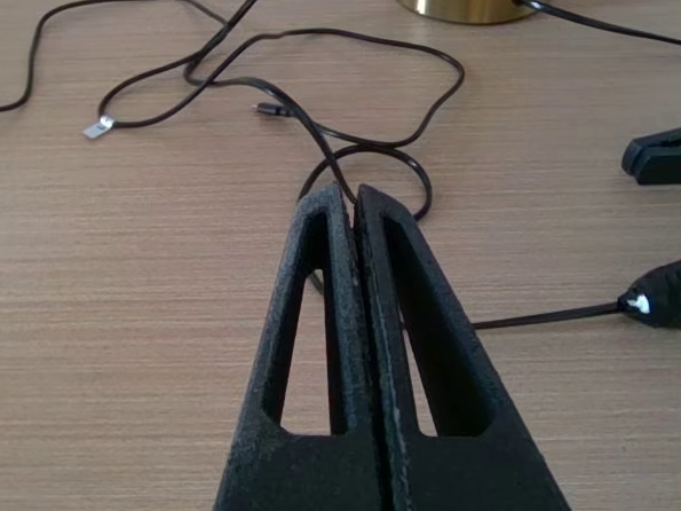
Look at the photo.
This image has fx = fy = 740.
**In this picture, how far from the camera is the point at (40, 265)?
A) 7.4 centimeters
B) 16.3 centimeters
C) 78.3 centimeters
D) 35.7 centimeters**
D

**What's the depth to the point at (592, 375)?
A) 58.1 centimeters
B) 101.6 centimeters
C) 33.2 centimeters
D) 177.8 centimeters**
C

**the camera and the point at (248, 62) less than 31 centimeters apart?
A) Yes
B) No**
B

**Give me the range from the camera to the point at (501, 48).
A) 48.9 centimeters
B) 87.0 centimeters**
A

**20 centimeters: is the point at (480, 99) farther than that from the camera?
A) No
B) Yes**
B

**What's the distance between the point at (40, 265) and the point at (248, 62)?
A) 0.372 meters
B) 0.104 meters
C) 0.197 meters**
C

